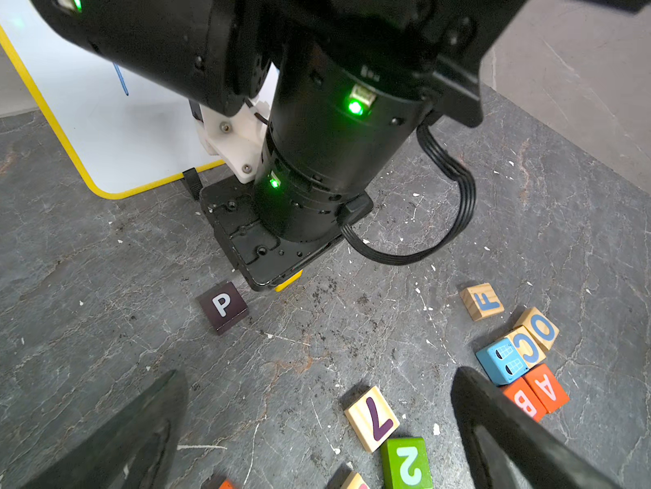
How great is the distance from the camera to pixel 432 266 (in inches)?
12.21

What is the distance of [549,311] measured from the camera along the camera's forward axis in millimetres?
310

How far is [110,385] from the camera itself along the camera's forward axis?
19.9cm

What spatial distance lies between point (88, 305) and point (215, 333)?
10.5 cm

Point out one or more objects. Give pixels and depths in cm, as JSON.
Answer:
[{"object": "block", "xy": [546, 386], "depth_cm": 25.0}]

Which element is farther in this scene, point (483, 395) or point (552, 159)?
point (552, 159)

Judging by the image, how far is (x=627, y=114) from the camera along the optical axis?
493 mm

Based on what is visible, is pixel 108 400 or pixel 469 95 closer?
pixel 469 95

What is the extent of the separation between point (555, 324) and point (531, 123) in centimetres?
40.2

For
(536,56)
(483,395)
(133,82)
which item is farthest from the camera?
(536,56)

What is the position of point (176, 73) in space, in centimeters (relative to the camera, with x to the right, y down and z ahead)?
(-4.8, -5.2, 8.5)

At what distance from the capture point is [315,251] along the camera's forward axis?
16.8 centimetres

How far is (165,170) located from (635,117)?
75.9cm

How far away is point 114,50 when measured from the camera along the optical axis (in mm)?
83

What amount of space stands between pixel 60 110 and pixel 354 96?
0.840 ft

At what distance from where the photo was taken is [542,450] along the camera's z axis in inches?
2.49

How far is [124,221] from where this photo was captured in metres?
0.26

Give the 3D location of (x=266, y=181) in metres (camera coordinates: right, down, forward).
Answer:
(-0.030, -0.030, 0.135)
